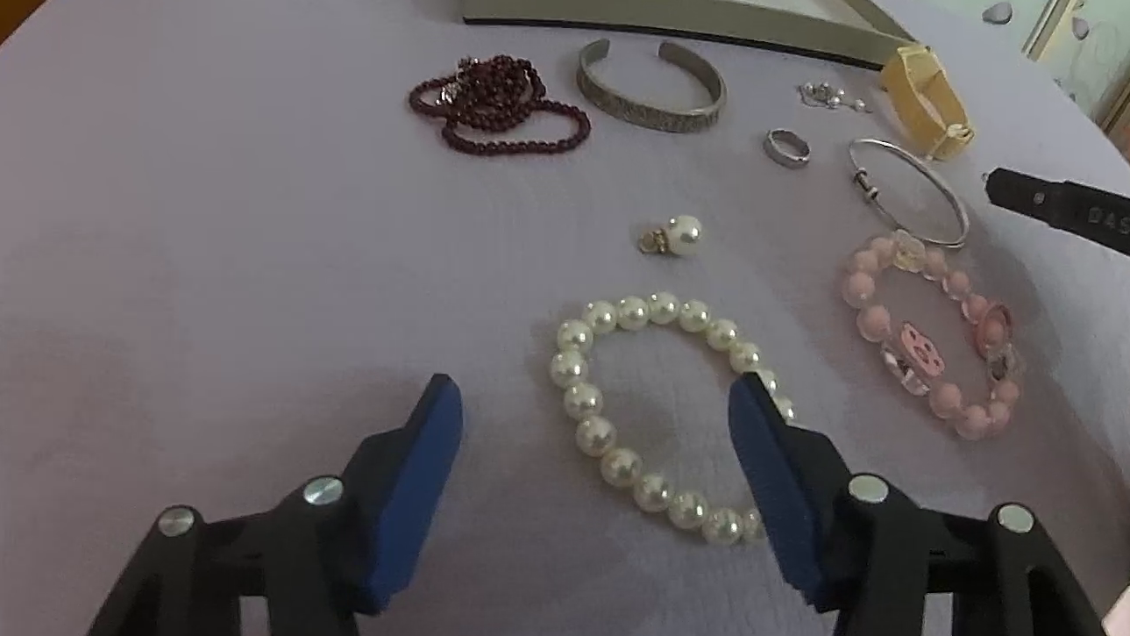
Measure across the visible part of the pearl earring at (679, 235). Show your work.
True size ≈ 1.8 cm
Opposite edges: (643, 232), (700, 237)
Apparent size = sqrt((700 - 643)^2 + (237 - 232)^2) = 57 px
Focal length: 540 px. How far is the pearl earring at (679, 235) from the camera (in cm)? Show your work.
Depth = focal length * true size / apparent size = 540 * 1.8 / 57 = 17.1 cm
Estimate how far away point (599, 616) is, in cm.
9.7
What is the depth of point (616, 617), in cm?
9.8
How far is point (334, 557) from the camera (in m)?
0.06
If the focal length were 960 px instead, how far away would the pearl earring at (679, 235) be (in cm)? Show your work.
Depth = focal length * true size / apparent size = 960 * 1.8 / 57 = 30.3 cm
